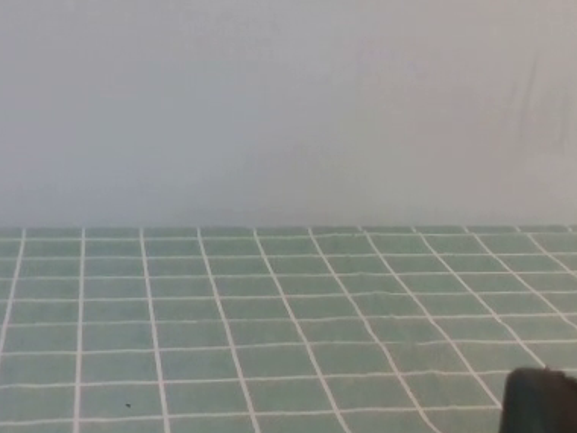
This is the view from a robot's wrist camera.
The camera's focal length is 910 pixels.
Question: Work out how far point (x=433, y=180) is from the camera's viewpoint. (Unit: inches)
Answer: 31.9 in

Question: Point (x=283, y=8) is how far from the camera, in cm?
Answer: 72.9 cm

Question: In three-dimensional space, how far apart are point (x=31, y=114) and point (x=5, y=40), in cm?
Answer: 6.2 cm

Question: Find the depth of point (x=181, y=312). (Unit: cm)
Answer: 62.3 cm

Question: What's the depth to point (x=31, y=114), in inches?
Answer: 28.7 in

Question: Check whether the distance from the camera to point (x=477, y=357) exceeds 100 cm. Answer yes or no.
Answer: No

